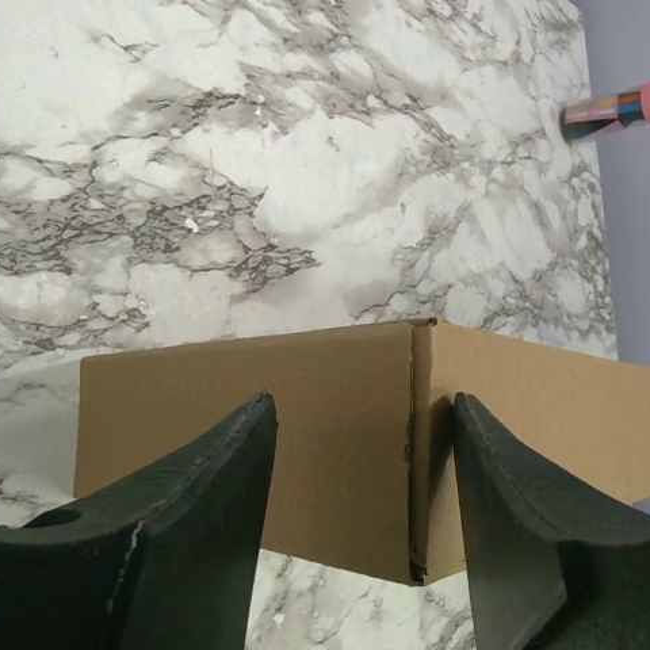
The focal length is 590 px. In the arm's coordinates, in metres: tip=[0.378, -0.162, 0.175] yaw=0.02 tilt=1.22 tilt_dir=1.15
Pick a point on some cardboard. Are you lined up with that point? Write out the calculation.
Cardboard: at (360, 382)
Where the gripper would land if lowered straight down: (337, 406)
Gap right in the image ≈ 0.004 m
Gap up in the image ≈ 0.007 m
Image right, in the arm's axes = (cos(yaw), sin(yaw)) = (cos(0.02), sin(0.02)) = (1.000, 0.020)
Image up, in the arm's axes = (-sin(yaw), cos(yaw)) = (-0.020, 1.000)
Move = gap right * image right + gap up * image up = 0.004 * (1.000, 0.020) + 0.007 * (-0.020, 1.000) = (0.004, 0.007) m
Target = tip + move = (0.378, -0.162) + (0.004, 0.007) = (0.382, -0.155) m
Distance to move = sqrt(0.004^2 + 0.007^2) = 0.008 m
Lined up (within 0.02 m)? 0.008 < 0.02, so yes
